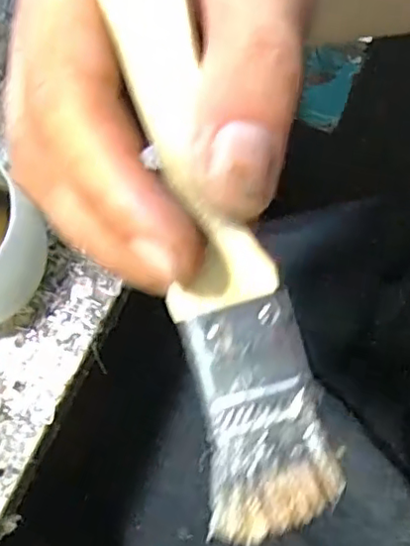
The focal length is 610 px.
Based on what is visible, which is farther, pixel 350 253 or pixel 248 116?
pixel 350 253

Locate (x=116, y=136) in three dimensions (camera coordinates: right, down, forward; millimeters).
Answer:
(-18, -28, 123)

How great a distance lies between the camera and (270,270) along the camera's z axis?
13.1cm

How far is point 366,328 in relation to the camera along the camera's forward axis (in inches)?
17.25

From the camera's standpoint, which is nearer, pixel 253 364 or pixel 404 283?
pixel 253 364

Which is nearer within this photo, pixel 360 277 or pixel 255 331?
pixel 255 331

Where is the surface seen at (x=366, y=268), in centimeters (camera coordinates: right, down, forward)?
(11.9, -0.4, 44.9)

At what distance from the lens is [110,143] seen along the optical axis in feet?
0.401

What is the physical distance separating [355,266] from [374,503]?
159mm

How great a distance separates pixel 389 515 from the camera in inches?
15.35

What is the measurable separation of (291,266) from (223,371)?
1.070 feet

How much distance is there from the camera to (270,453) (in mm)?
130

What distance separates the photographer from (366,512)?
0.394 meters

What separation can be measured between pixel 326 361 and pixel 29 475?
8.48 inches

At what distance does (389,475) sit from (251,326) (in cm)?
30.9

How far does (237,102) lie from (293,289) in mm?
336

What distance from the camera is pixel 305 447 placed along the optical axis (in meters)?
0.130

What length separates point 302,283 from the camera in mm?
448

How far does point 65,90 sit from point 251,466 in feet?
0.283

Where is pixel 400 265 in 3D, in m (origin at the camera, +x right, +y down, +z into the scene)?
(0.143, -0.006, 0.447)

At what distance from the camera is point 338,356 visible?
1.437 feet
